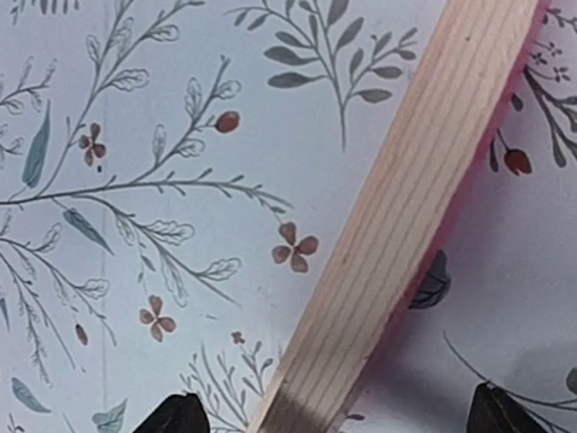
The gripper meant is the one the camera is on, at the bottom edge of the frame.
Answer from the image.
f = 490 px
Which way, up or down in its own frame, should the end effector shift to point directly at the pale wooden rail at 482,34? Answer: Up
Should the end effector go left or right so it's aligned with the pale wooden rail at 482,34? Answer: Right
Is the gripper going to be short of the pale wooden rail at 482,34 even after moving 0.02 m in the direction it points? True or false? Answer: True
